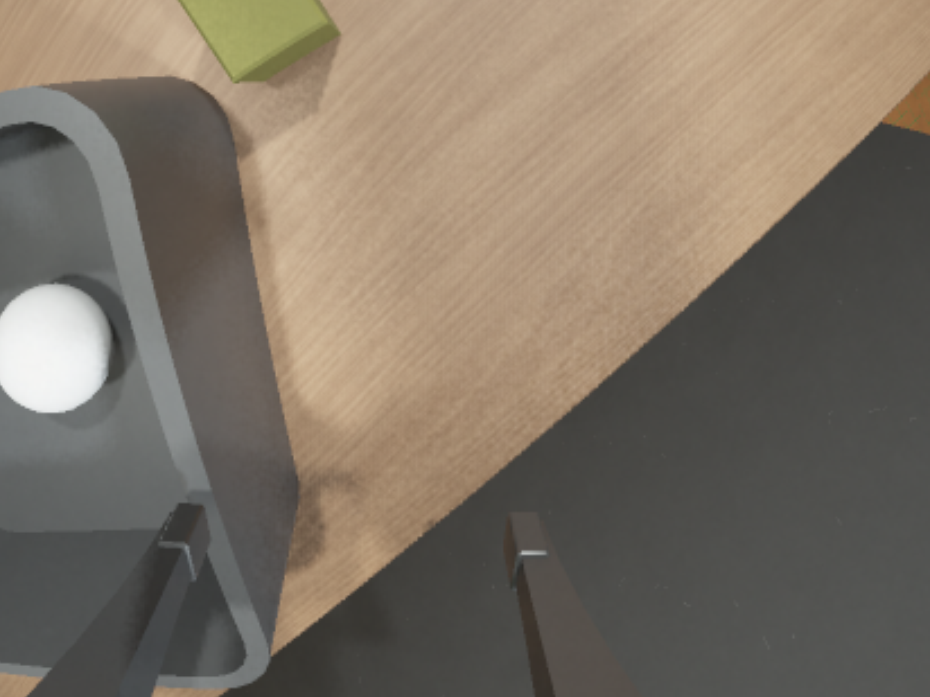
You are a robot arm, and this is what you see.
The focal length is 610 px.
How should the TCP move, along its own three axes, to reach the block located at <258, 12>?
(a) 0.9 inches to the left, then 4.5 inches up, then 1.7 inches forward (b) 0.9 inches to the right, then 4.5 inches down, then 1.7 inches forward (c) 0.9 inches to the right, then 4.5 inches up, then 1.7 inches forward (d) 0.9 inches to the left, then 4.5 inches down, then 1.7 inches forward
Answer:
(a) 0.9 inches to the left, then 4.5 inches up, then 1.7 inches forward
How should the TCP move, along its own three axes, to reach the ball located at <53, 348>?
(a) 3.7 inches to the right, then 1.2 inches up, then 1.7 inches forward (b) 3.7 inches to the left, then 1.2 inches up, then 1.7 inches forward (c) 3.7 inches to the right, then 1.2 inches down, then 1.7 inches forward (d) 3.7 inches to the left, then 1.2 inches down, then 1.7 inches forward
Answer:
(b) 3.7 inches to the left, then 1.2 inches up, then 1.7 inches forward
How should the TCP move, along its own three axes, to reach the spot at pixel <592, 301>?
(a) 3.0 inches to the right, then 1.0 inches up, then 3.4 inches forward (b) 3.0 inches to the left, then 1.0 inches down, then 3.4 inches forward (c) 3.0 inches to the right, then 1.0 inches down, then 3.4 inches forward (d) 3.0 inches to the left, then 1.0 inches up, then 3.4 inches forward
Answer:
(a) 3.0 inches to the right, then 1.0 inches up, then 3.4 inches forward
